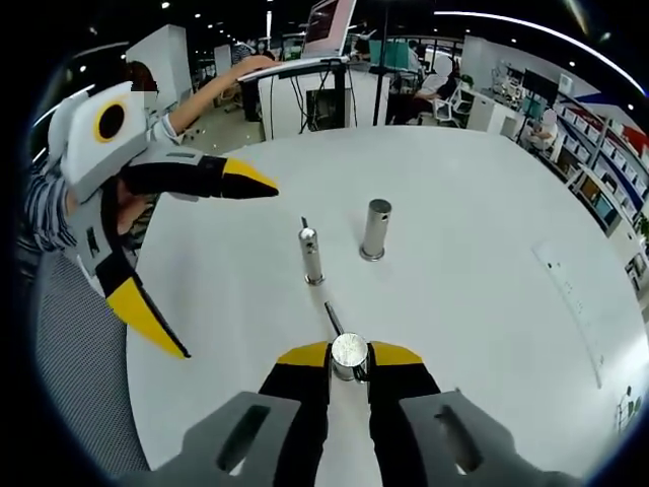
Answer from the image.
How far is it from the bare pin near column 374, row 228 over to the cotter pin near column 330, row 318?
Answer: Around 88 millimeters
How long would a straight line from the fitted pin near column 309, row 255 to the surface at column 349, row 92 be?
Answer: Around 1914 millimeters
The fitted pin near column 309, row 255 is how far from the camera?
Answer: Around 166 millimeters
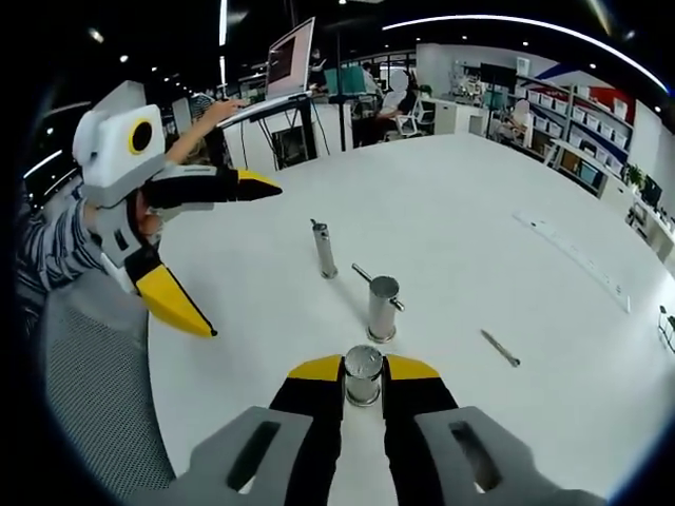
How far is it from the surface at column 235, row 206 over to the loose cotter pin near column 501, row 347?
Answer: Around 458 millimeters
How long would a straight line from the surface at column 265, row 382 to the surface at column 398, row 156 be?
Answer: Around 537 millimeters
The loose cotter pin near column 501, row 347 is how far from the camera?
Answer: Around 160 millimeters
